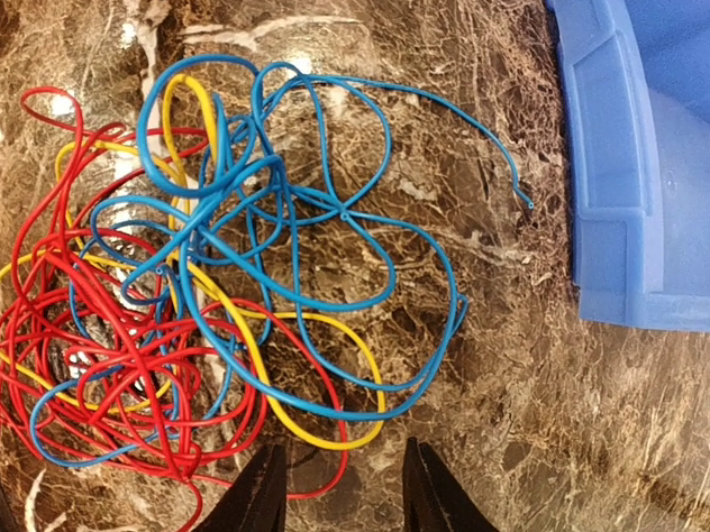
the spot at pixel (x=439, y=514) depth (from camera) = 0.064 m
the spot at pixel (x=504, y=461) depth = 0.156 m
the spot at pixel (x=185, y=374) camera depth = 0.116 m
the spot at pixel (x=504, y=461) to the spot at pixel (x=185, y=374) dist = 0.144 m
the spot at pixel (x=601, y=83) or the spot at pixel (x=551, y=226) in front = The spot at pixel (x=601, y=83)
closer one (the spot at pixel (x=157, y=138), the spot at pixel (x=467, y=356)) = The spot at pixel (x=157, y=138)
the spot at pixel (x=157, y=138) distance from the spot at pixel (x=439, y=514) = 0.141 m
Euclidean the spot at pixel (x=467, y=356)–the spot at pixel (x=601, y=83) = 0.124 m
